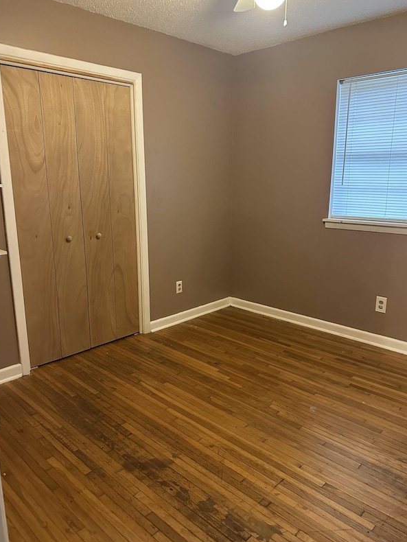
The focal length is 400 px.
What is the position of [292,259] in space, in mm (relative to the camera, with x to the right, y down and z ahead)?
(827, -105, 3746)

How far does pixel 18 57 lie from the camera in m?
2.48

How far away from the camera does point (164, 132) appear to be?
341 centimetres

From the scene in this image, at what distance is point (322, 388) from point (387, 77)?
230 centimetres

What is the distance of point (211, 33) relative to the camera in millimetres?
3228

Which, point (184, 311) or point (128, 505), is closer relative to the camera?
point (128, 505)

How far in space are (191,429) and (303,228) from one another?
6.92 feet

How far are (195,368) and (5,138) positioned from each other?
6.52ft

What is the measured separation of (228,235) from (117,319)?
1.49m

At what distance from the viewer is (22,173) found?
2.65 m

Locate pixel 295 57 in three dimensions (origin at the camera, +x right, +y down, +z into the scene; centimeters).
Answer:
(78, -182, 343)

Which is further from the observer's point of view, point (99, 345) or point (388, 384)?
point (99, 345)

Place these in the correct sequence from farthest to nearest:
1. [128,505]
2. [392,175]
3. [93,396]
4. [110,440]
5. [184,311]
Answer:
[184,311] > [392,175] > [93,396] > [110,440] > [128,505]

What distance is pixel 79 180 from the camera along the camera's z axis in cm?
295

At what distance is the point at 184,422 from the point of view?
90.1 inches

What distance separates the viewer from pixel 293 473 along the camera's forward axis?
1.90m

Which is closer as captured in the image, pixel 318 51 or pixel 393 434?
pixel 393 434

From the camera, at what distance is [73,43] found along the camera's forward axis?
8.94ft

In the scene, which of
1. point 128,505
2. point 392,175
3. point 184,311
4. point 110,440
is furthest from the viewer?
point 184,311

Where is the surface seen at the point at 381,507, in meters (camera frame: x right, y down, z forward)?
(0.75, 1.00, 1.71)

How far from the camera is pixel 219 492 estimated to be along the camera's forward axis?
178 centimetres

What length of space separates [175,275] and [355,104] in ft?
6.79

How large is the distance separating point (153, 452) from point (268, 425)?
66 cm
